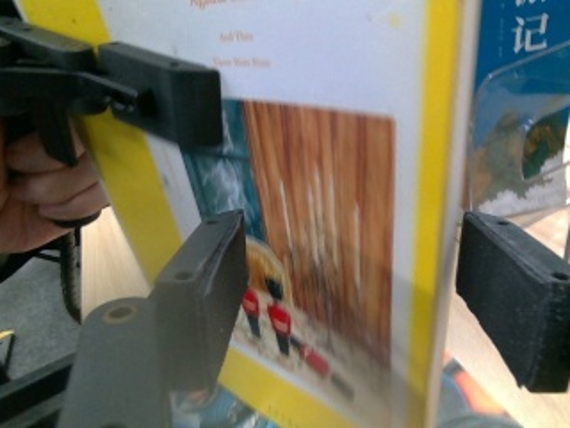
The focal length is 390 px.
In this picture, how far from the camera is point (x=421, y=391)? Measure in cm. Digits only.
9.3
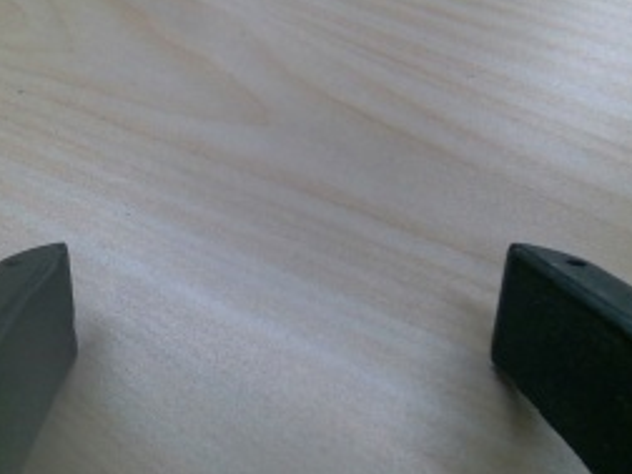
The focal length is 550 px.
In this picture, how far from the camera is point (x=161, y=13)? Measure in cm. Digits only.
14.5
